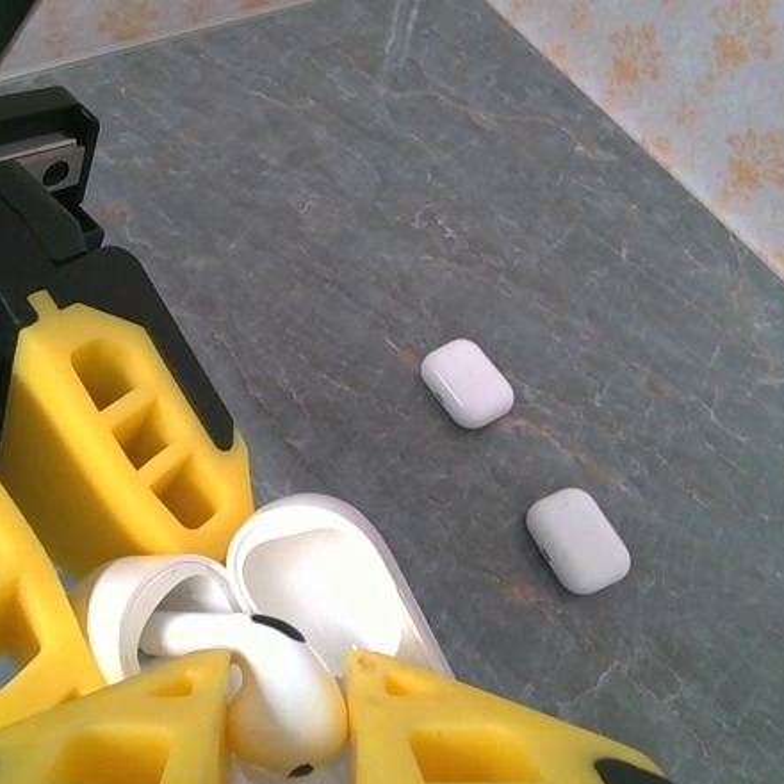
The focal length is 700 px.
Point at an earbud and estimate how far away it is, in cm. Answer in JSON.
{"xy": [289, 711], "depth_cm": 8.2}
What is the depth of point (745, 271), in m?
0.539
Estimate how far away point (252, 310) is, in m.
0.481
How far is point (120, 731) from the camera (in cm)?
7.0
